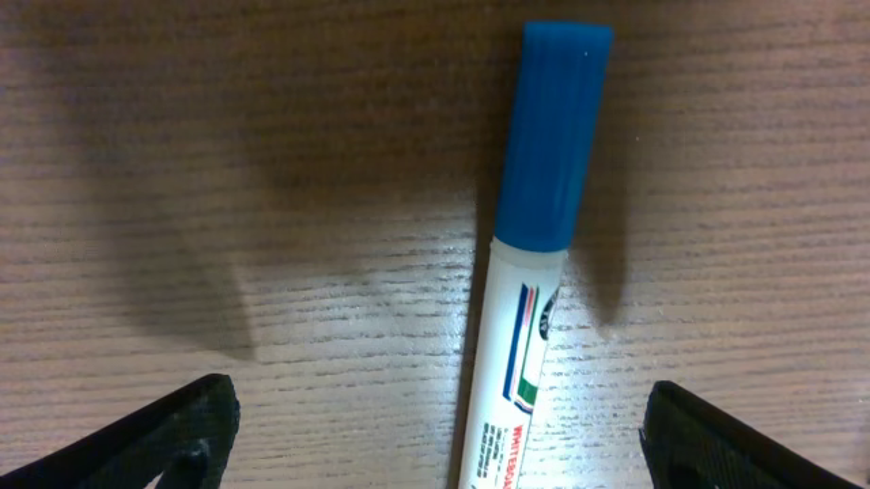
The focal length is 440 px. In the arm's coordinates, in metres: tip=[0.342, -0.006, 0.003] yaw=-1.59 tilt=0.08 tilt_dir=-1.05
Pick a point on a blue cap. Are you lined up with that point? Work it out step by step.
Blue cap: at (566, 46)
Spot straight below the gripper: (429, 350)
Error right in the picture ≈ 0.022 m
Error up in the picture ≈ 0.070 m
Picture right, in the arm's axes = (cos(yaw), sin(yaw)) = (cos(-1.59), sin(-1.59)) = (-0.019, -1.000)
Picture up, in the arm's axes = (-sin(yaw), cos(yaw)) = (1.000, -0.019)
Move = error right × picture right + error up × picture up = 0.022 × (-0.019, -1.000) + 0.070 × (1.000, -0.019) = (0.070, -0.023) m
Goal = tip + move = (0.342, -0.006) + (0.070, -0.023) = (0.412, -0.029) m
Distance to move = √(0.070² + (-0.023)²) = 0.074 m
Lined up (within 0.02 m)? 0.074 ≥ 0.02, so no
